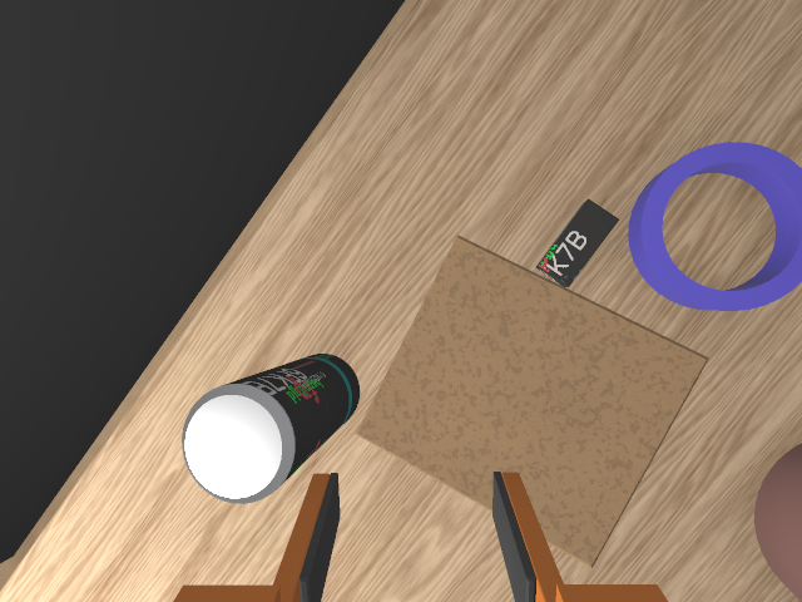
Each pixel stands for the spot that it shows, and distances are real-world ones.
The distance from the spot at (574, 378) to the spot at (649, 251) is 194 mm.
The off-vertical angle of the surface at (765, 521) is 4°.
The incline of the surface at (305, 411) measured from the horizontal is 90°.
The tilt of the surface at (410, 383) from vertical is 90°.
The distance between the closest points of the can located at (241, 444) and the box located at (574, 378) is 46 mm.
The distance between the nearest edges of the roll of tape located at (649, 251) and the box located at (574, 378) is 58 mm.
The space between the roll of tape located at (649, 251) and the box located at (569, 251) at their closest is 10 mm.
